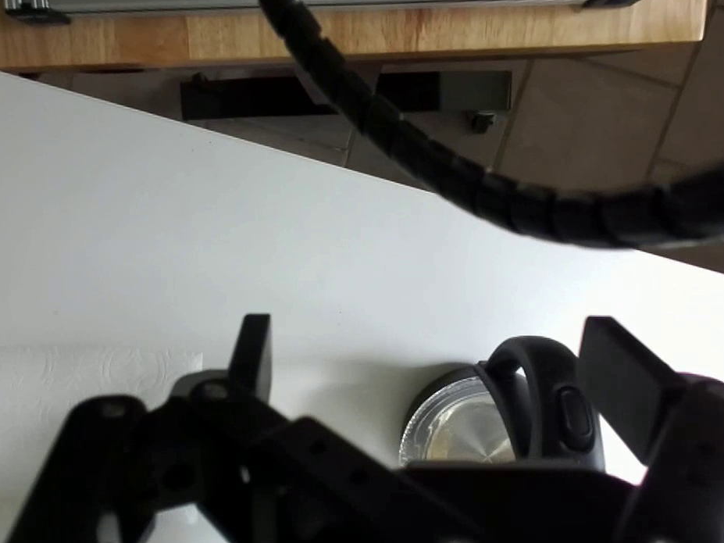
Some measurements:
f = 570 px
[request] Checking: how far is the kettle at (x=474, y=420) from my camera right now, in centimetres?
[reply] ~51 centimetres
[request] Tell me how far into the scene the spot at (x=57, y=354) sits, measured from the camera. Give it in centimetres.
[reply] ~53 centimetres
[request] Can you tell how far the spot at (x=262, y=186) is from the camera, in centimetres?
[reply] ~51 centimetres
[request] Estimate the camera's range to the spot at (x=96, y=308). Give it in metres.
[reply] ~0.53 metres
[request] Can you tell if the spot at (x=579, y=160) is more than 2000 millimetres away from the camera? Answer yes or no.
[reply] no
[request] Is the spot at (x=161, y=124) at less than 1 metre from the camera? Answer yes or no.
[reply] yes
